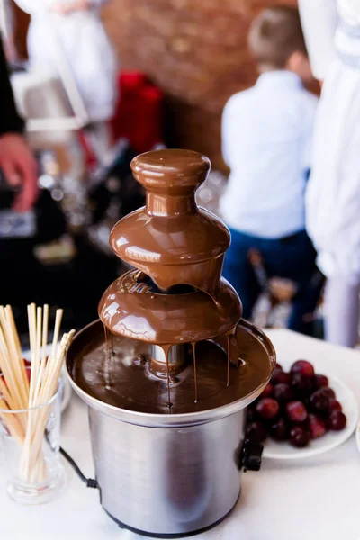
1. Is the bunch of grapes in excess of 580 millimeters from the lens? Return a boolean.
True
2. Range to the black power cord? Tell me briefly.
Somewhere near 846 millimeters.
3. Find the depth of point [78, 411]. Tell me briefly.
Looks like 946 millimeters.
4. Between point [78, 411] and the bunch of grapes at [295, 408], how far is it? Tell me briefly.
Approximately 225 millimeters.
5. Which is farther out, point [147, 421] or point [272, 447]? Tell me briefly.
point [272, 447]
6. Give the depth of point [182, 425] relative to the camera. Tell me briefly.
Somewhere near 715 millimeters.
